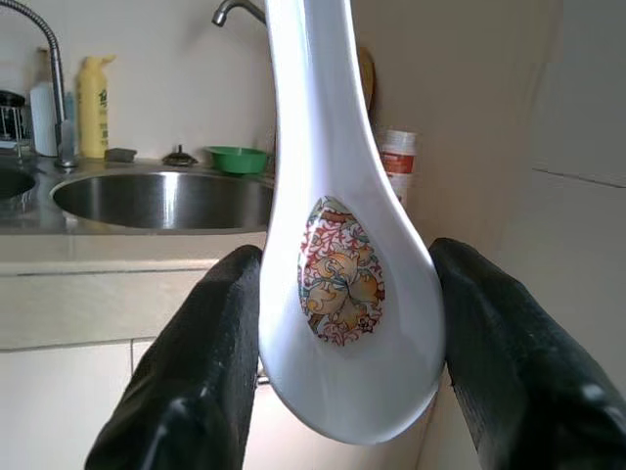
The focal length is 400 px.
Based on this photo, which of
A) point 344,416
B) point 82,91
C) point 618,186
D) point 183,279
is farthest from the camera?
point 82,91

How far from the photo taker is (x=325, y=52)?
9.5cm

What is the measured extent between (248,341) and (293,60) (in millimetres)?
66

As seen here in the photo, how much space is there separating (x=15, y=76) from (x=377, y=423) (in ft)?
3.12

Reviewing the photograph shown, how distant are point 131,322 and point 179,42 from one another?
2.216ft

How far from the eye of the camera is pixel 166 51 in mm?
832

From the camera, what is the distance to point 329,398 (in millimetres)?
96

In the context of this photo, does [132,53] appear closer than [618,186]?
No

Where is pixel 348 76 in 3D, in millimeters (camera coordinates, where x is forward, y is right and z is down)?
(94, 9, -37)

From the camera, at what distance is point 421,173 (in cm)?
55.7

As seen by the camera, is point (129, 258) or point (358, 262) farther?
point (129, 258)

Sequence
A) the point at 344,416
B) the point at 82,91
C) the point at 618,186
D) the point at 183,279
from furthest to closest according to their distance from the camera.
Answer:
the point at 82,91 > the point at 183,279 > the point at 618,186 > the point at 344,416

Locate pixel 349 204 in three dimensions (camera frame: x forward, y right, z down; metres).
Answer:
(0.103, 0.010, -0.007)

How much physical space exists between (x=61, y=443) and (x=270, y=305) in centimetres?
42.6

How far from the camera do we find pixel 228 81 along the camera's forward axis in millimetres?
889

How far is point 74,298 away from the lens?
357 mm

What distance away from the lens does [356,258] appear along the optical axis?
4.11 inches

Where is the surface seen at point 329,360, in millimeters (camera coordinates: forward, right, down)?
(102, 4, 33)

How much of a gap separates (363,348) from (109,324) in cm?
34.8

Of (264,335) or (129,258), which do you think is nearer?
(264,335)

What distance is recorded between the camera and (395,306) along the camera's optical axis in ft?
0.32

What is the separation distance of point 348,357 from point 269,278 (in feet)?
0.09

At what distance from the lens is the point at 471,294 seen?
0.239ft
